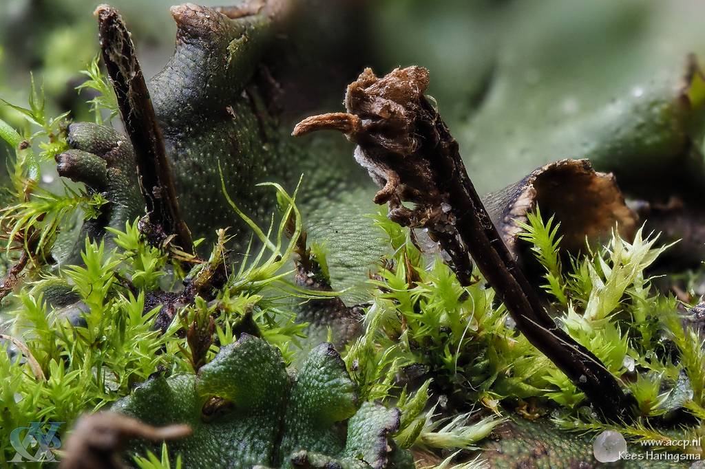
If I'm looking through this camera, how far away is the broken hollow stem @ column 454, row 210? [centimetres] No need to be exact. Say it as you would aloud.
=> Five centimetres
what depth is point column 219, row 64 at
[centimetres] No need to be exact. Say it as you would aloud.
=> Seven centimetres
How far does point column 29, row 233 lie from the point of view of this shot? [centimetres] No need to be exact. Say it as you would aloud.
=> Six centimetres
How far back from the lens is point column 201, row 104? [centimetres] No need to be exact. Say it as you would aloud.
=> Seven centimetres
Work out how far point column 110, row 177 is from the broken hollow stem @ column 454, row 210. [centimetres] No need to be exact. Say it as you would aloud.
=> Three centimetres
Give me the direct distance from point column 219, row 64 to point column 29, row 233. [centimetres] No need to be exact. Say it as you would aloud.
=> Two centimetres
